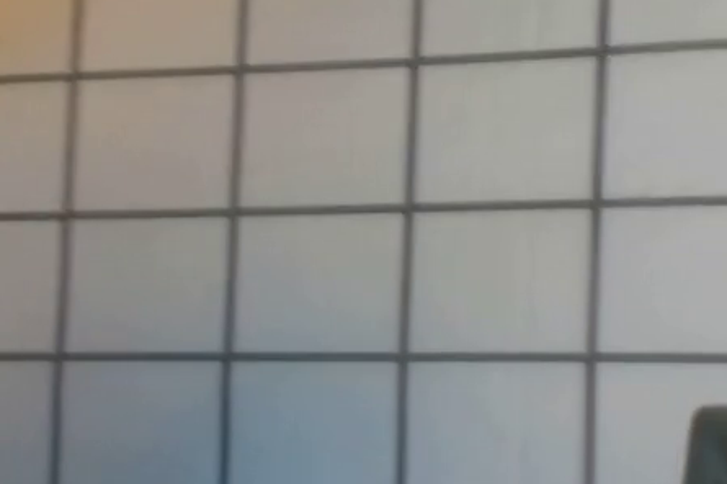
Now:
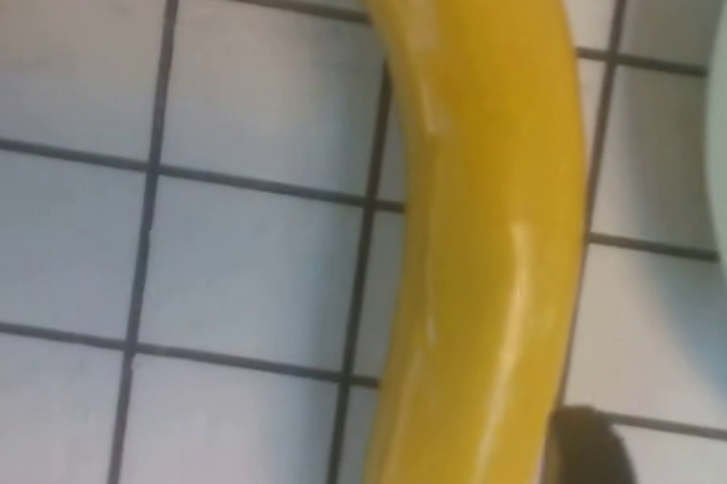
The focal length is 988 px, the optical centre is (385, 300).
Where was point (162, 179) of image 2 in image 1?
out of view
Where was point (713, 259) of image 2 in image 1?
out of view
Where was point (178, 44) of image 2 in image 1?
out of view
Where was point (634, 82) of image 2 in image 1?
out of view
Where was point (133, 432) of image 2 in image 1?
out of view
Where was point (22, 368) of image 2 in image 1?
out of view
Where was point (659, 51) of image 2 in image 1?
out of view
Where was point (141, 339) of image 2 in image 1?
out of view
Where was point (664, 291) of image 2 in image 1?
out of view
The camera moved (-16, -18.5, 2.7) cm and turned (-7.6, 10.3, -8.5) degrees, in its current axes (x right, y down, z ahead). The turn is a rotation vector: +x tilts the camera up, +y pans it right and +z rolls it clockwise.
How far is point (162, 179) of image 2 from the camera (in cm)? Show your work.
Same point in image 1: out of view, so can't triangulate
Depth by eye ≈ 22.4 cm
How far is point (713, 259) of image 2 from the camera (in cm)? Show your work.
Same point in image 1: out of view, so can't triangulate
Depth by eye ≈ 22.5 cm
